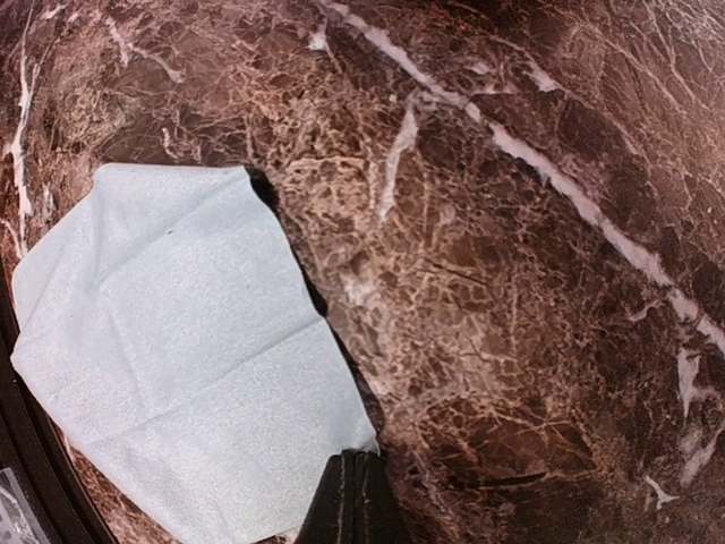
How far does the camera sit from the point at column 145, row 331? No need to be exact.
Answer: Maybe 4 inches.
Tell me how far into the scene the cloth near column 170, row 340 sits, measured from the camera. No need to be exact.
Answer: Approximately 4 inches.
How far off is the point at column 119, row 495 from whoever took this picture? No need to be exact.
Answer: Looks like 4 inches.
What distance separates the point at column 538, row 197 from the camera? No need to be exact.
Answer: Roughly 4 inches.
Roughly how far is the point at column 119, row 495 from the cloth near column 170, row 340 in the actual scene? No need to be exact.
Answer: approx 3 inches
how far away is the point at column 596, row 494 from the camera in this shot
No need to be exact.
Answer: Depth: 3 inches.
